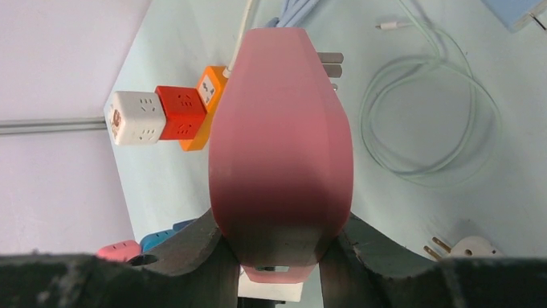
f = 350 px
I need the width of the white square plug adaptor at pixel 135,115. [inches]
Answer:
Roughly 3 in.
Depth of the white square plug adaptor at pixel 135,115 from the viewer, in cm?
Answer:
Somewhere near 44 cm.
